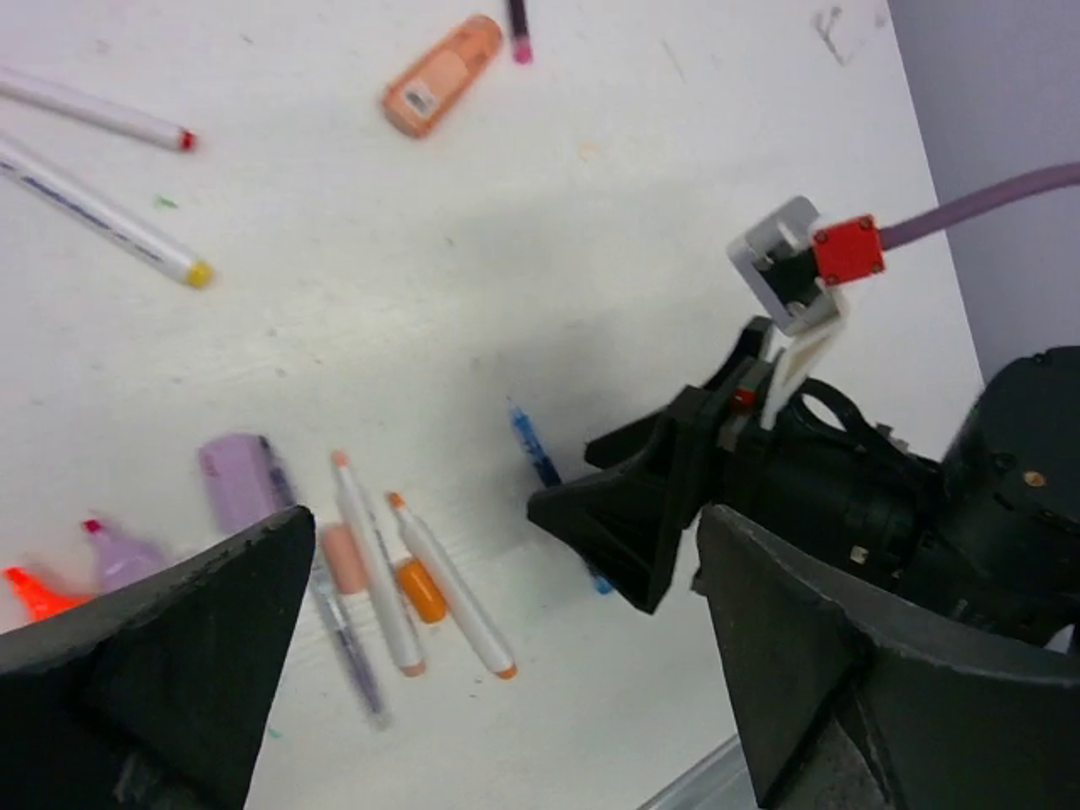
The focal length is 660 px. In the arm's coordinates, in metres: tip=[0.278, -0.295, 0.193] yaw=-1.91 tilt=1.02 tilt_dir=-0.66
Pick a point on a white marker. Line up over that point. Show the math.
White marker: at (493, 650)
Spot straight below the gripper: (353, 498)
Error right in the image ~ 0.071 m
Error up in the image ~ -0.078 m
Image right, in the arm's axes = (cos(yaw), sin(yaw)) = (cos(-1.91), sin(-1.91)) = (-0.333, -0.943)
Image up, in the arm's axes = (-sin(yaw), cos(yaw)) = (0.943, -0.333)
Move = error right * image right + error up * image up = 0.071 * (-0.333, -0.943) + (-0.078) * (0.943, -0.333) = (-0.097, -0.041) m
New position = tip + move = (0.278, -0.295) + (-0.097, -0.041) = (0.181, -0.336) m
Length of the move = sqrt((-0.097)**2 + (-0.041)**2) = 0.105 m
Lined up to begin with (within 0.02 m)? 0.105 >= 0.02, so no
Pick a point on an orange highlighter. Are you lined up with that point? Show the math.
Orange highlighter: at (429, 88)
Spot straight below the gripper: (353, 498)
Error right in the image ~ 0.029 m
Error up in the image ~ 0.204 m
Image right, in the arm's axes = (cos(yaw), sin(yaw)) = (cos(-1.91), sin(-1.91)) = (-0.333, -0.943)
Image up, in the arm's axes = (-sin(yaw), cos(yaw)) = (0.943, -0.333)
Move = error right * image right + error up * image up = 0.029 * (-0.333, -0.943) + 0.204 * (0.943, -0.333) = (0.183, -0.095) m
New position = tip + move = (0.278, -0.295) + (0.183, -0.095) = (0.461, -0.390) m
Length of the move = sqrt(0.183**2 + (-0.095)**2) = 0.206 m
Lined up (within 0.02 m)? 0.206 >= 0.02, so no
